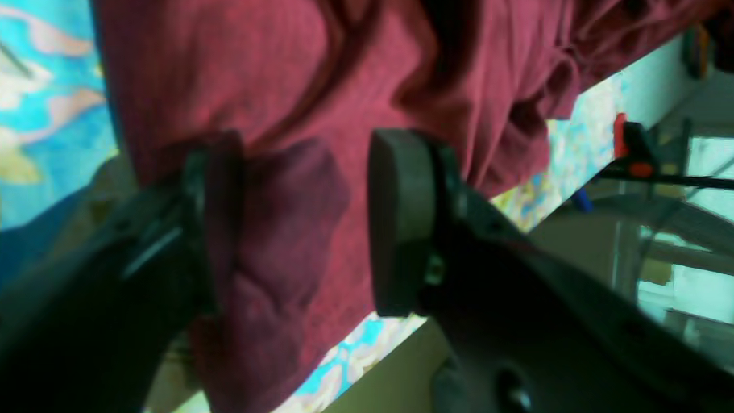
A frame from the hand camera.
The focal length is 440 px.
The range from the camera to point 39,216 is 0.100 m.
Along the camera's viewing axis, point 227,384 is 0.125 m out.
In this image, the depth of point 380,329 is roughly 0.224 m.
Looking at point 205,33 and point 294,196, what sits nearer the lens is point 205,33.
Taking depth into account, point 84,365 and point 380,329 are 0.173 m apart.
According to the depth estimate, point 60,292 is 0.059 m from the camera.
